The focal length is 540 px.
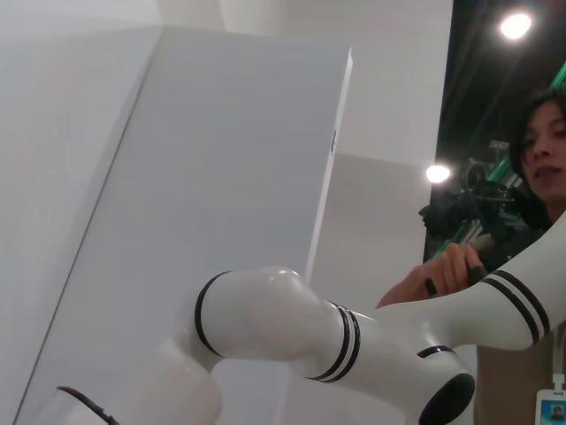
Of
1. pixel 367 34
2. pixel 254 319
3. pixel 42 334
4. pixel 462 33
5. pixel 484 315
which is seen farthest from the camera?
pixel 462 33

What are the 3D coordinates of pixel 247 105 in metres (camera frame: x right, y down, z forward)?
(-0.056, -0.203, 1.003)

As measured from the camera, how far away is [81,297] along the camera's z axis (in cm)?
85.6

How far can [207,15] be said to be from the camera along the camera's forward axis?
152.6 centimetres

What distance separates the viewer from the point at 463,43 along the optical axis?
4.254 metres

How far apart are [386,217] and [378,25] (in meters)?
0.961

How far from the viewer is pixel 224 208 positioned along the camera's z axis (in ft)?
2.998

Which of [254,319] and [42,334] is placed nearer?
[254,319]

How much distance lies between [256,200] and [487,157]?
15.495 ft

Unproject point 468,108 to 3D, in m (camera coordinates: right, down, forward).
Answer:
(1.708, -0.952, 4.855)

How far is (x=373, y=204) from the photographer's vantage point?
2139 millimetres

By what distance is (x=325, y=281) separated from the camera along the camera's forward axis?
200.5 centimetres

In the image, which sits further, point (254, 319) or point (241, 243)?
point (241, 243)

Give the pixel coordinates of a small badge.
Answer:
(553, 412)

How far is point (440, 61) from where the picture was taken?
239.8cm

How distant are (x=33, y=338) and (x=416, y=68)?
2039mm

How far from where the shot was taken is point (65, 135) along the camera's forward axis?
32.10 inches

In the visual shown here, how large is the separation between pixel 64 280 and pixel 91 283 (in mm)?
41

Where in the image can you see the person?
[539, 150]
